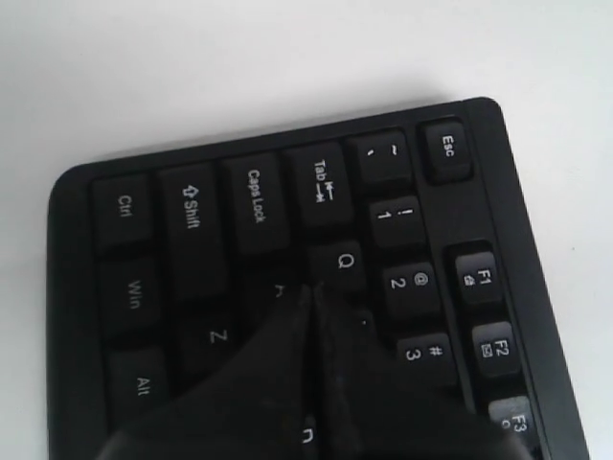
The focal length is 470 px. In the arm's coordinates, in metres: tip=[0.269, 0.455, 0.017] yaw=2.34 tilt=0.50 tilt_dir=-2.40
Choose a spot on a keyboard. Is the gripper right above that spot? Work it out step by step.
Keyboard: pixel (397, 208)
Spot straight below the gripper: (306, 330)
Gap right in the image: about 0.025 m
Gap up in the image: about 0.037 m
Image right, in the arm's axes = (cos(yaw), sin(yaw)) = (cos(2.34), sin(2.34)) = (-0.696, 0.718)
Image up, in the arm's axes = (-sin(yaw), cos(yaw)) = (-0.718, -0.696)
Move = gap right * image right + gap up * image up = 0.025 * (-0.696, 0.718) + 0.037 * (-0.718, -0.696) = (-0.044, -0.008) m
Goal = tip + move = (0.269, 0.455) + (-0.044, -0.008) = (0.225, 0.447) m
Length of the move = sqrt((-0.044)^2 + (-0.008)^2) = 0.045 m
Lined up (within 0.02 m)? 0.045 >= 0.02, so no
